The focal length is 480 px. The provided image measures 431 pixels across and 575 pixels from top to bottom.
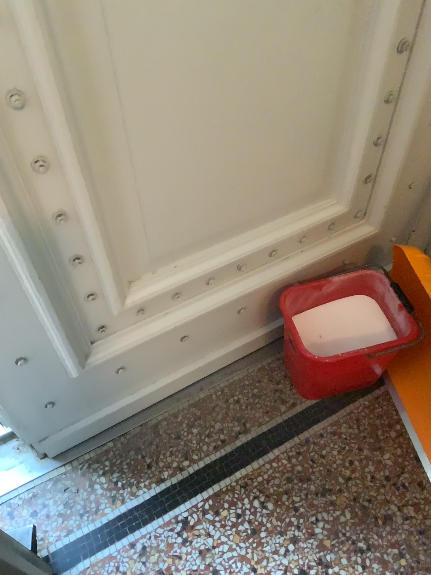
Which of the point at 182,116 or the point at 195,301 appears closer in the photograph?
the point at 182,116

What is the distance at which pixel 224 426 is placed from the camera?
128 cm

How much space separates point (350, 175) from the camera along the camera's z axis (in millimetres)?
1100

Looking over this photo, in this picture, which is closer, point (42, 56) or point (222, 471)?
point (42, 56)

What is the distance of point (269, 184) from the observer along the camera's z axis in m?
1.01

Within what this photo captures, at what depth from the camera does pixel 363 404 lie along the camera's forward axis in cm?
131

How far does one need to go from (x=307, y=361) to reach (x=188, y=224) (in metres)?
0.46

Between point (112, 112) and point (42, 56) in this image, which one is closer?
point (42, 56)

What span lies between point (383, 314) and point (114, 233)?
2.46ft

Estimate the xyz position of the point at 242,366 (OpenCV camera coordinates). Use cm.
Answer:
(8, 25, 139)

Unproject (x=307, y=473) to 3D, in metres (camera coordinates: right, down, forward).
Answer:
(0.23, 0.48, 1.19)

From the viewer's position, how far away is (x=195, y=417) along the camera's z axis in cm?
130

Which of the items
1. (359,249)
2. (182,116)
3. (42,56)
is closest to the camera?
(42,56)

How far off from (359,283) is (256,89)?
0.67m

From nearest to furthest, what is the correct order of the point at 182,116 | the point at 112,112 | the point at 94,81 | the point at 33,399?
the point at 94,81, the point at 112,112, the point at 182,116, the point at 33,399

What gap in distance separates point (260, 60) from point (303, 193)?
36cm

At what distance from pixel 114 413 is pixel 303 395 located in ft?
1.67

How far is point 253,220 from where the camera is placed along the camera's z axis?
1064 mm

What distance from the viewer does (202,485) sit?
1188 millimetres

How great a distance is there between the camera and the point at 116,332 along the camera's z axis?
3.52ft

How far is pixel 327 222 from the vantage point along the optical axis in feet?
3.96

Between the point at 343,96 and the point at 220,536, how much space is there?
3.29ft

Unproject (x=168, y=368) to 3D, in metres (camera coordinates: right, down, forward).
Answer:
(-0.12, 0.23, 1.27)
